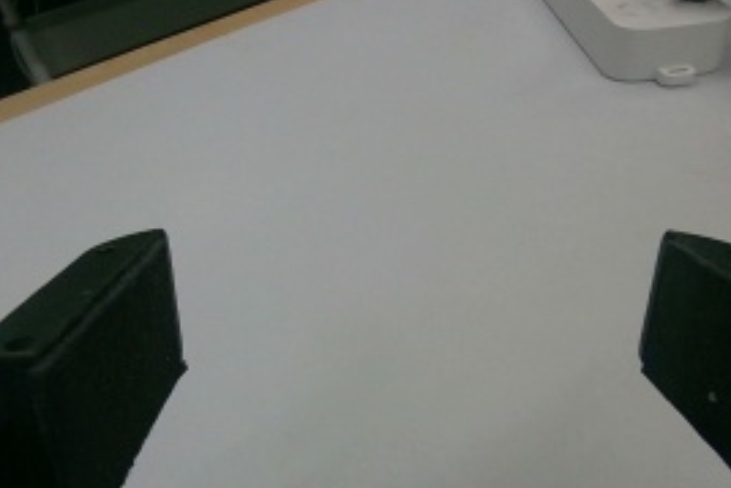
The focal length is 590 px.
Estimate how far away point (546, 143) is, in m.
0.309
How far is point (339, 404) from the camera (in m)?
0.205
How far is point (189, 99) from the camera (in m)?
0.402
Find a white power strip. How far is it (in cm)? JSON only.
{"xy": [647, 34], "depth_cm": 32.6}
